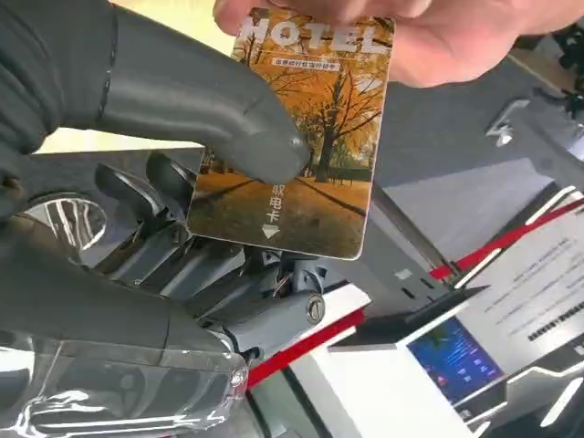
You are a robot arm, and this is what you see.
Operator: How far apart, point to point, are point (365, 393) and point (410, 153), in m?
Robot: 2.0
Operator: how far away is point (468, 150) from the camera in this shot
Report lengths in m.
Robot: 3.2
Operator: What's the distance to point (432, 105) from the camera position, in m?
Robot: 2.3
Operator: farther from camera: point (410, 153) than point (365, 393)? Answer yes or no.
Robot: No.
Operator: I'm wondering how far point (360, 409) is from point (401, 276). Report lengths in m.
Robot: 2.4
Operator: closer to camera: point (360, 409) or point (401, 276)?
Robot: point (401, 276)
